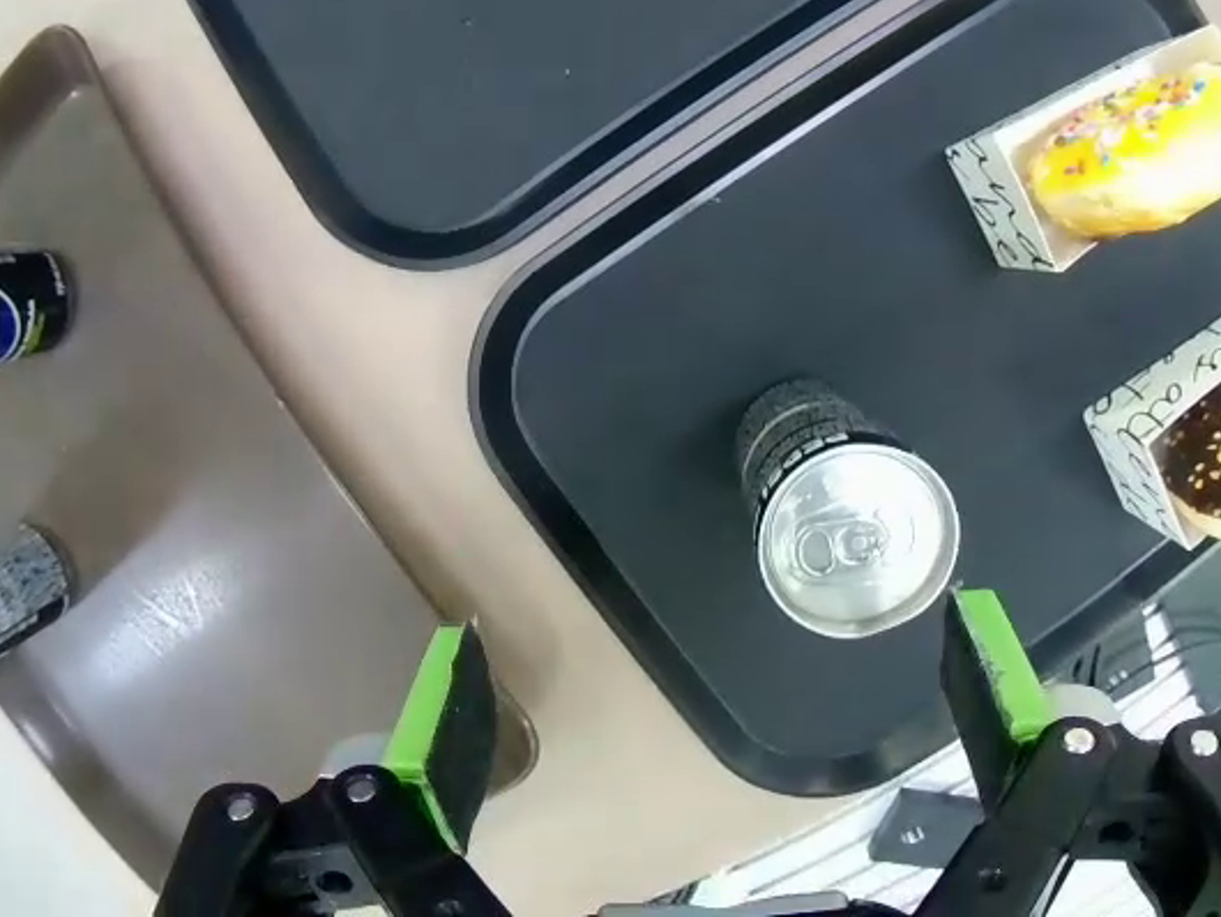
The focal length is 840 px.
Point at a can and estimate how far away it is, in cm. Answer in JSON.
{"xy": [855, 526], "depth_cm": 20.5}
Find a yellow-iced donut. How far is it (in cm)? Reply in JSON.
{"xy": [1164, 146], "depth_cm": 21.3}
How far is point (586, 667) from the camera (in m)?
0.337
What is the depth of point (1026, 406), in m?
0.316
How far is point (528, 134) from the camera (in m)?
0.298
